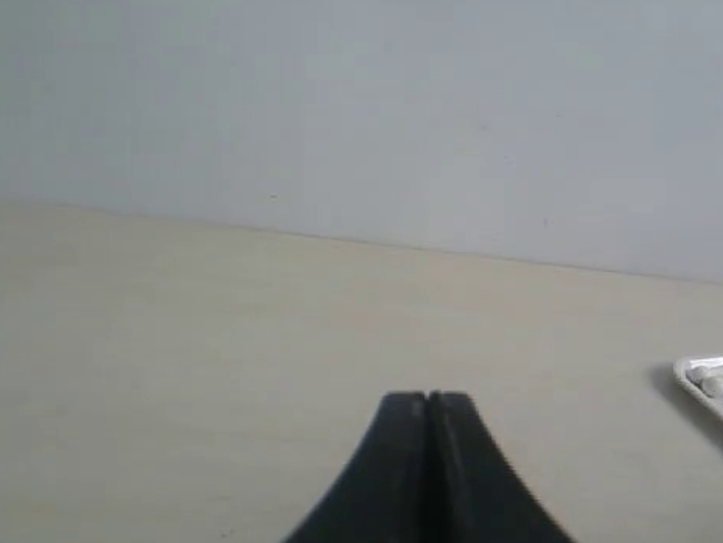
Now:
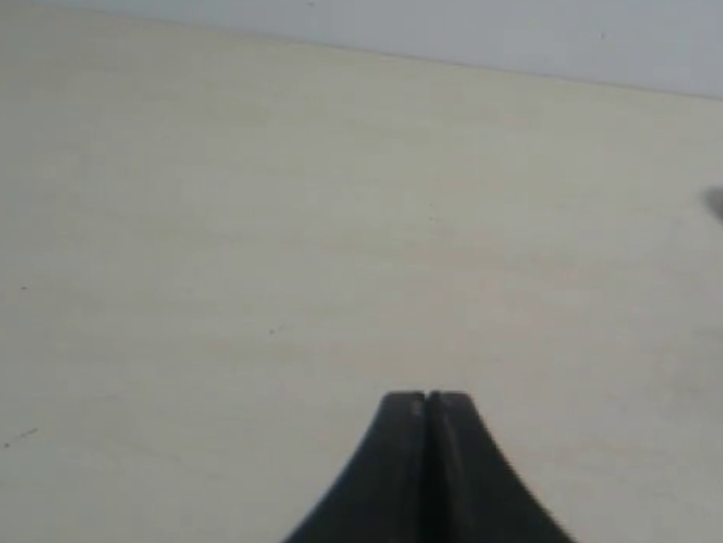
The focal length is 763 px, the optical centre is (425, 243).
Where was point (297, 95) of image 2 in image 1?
[258, 285]
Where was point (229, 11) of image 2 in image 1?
[195, 205]
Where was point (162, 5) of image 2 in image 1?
[131, 201]
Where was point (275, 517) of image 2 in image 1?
out of view
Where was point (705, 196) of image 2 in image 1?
[648, 375]
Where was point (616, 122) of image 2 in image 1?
[562, 302]
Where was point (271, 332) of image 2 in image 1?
[225, 537]
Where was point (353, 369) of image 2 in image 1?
out of view
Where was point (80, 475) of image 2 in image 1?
out of view
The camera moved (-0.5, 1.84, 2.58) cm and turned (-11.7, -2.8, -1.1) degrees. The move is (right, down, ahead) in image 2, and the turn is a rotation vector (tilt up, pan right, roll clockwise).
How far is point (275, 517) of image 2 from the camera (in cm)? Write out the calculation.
In image 1: out of view, so can't triangulate
Depth: about 29.4 cm
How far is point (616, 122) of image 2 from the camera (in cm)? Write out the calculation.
In image 1: (562, 302)
Lens distortion: small
Without the rotation = (562, 302) rotated by (11.7, 2.8, 1.1) degrees = (602, 148)
Parallax in y = 148 - 122 = 26 px
Pixels from centre = 148 - 243 = -95 px
Depth = (focal length * move down - pixels from centre * move ahead) / parallax = (763 * 1.84 - (-95) * 2.58) / 26 = (1403.92 - (-245.1)) / 26 = 1649.02 / 26 = 63.4 cm
